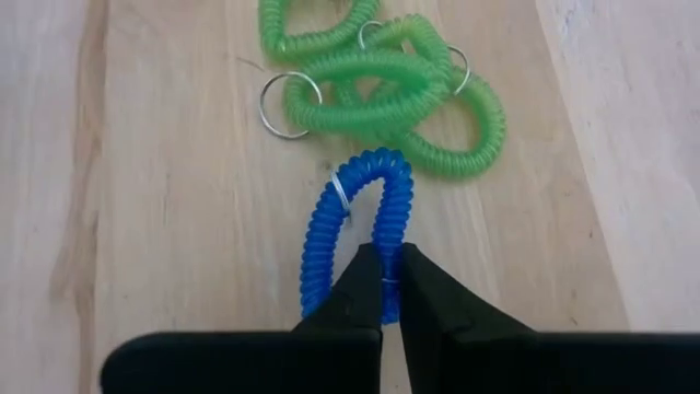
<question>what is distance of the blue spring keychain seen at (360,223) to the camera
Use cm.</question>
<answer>It's roughly 13.2 cm from the lens.</answer>
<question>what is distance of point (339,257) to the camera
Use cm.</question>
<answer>It's roughly 12.8 cm from the lens.</answer>
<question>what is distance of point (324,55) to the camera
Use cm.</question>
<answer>It's roughly 14.0 cm from the lens.</answer>
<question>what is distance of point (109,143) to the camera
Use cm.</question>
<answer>It's roughly 12.9 cm from the lens.</answer>
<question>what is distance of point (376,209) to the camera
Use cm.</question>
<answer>It's roughly 13.4 cm from the lens.</answer>
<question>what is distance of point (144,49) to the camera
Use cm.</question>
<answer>It's roughly 13.9 cm from the lens.</answer>
